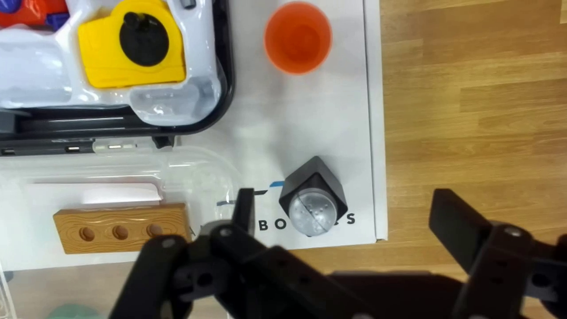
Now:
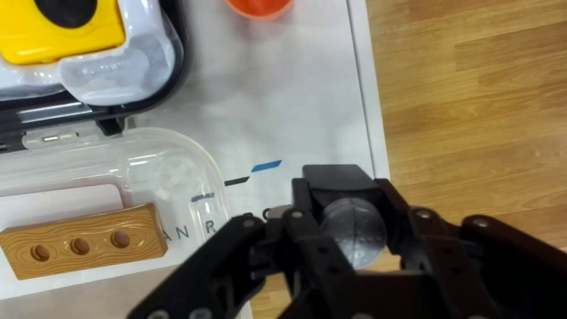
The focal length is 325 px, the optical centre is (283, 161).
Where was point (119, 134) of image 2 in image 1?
[168, 148]
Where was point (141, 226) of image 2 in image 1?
[173, 221]
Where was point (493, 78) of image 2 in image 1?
[492, 122]
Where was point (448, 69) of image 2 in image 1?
[453, 110]
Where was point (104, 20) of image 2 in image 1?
[171, 63]
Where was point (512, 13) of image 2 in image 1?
[516, 66]
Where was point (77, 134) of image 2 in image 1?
[136, 145]
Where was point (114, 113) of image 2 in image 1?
[167, 132]
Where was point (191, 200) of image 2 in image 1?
[216, 204]
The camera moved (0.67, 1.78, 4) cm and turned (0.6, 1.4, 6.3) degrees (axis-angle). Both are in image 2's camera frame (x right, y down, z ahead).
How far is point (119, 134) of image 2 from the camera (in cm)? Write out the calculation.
Match in image 1: (168, 148)
Lens distortion: small
Without the rotation = (168, 148) rotated by (-0.6, -1.4, -6.3) degrees = (158, 165)
Shift in x = 158 − 119 = 39 px
Pixels from centre = 158 − 283 = -125 px
Depth = (focal length × move right − pixels from centre × move ahead) ÷ shift = (325 × 0.67 − (-125) × 4) ÷ 39 = (217.75 − (-500)) ÷ 39 = 717.75 ÷ 39 = 18.4 cm
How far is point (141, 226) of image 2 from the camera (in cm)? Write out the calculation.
Match in image 1: (173, 221)
Lens distortion: small
Without the rotation = (173, 221) rotated by (-0.6, -1.4, -6.3) degrees = (171, 237)
Shift in x = 171 − 141 = 30 px
Pixels from centre = 171 − 283 = -112 px
Depth = (focal length × move right − pixels from centre × move ahead) ÷ shift = (325 × 0.67 − (-112) × 4) ÷ 30 = (217.75 − (-448)) ÷ 30 = 665.75 ÷ 30 = 22.2 cm
